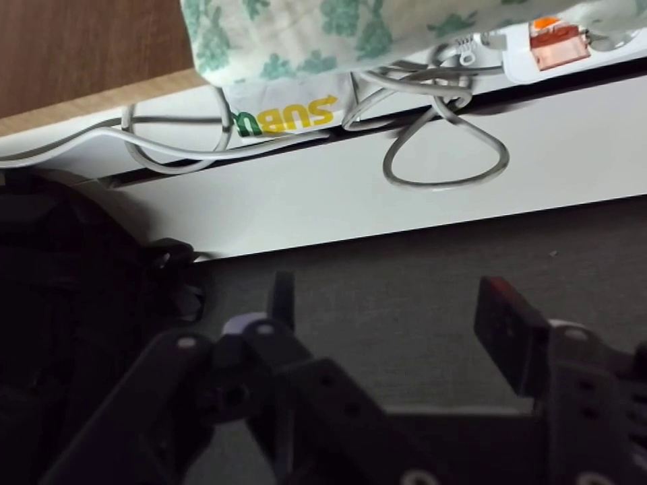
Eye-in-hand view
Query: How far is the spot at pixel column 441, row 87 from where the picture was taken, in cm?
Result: 42.2
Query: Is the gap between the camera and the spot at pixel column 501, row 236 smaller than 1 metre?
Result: yep
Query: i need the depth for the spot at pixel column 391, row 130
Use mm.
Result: 496
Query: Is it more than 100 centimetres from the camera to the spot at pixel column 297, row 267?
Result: nope
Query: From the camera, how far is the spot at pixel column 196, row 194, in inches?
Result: 23.0
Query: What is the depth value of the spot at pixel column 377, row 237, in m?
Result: 0.641
